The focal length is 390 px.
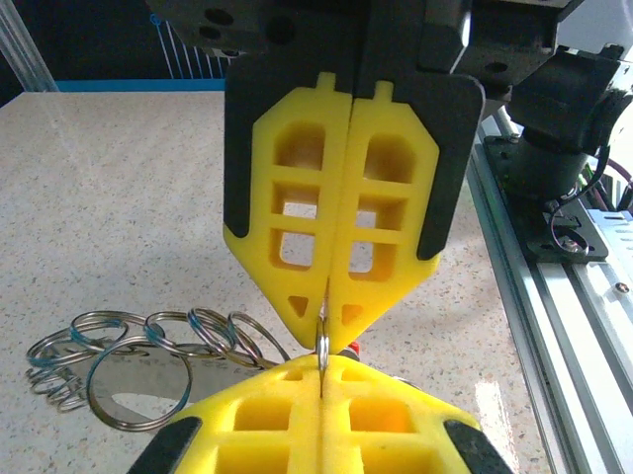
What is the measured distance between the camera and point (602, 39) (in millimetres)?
278

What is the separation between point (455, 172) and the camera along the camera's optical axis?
83 millimetres

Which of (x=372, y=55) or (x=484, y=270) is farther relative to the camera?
(x=484, y=270)

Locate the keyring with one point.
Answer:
(322, 343)

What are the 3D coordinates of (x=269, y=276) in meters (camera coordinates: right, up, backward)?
(-0.011, -0.010, -0.092)

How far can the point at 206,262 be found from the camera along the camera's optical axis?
1.183 ft

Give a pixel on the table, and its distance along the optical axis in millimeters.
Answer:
[119, 197], 435 millimeters

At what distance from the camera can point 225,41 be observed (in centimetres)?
9.8

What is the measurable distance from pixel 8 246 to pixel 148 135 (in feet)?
0.729

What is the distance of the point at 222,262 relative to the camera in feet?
1.180

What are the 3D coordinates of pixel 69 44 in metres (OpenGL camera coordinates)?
(-0.427, 0.332, -0.659)

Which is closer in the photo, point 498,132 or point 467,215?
point 467,215

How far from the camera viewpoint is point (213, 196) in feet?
1.411

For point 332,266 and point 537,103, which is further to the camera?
point 537,103

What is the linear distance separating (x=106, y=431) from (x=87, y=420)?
0.018 meters

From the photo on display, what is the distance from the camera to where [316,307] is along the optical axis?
0.307 feet

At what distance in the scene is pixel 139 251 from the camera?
37.4cm

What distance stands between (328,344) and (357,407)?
2.3cm

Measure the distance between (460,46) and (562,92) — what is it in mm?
291
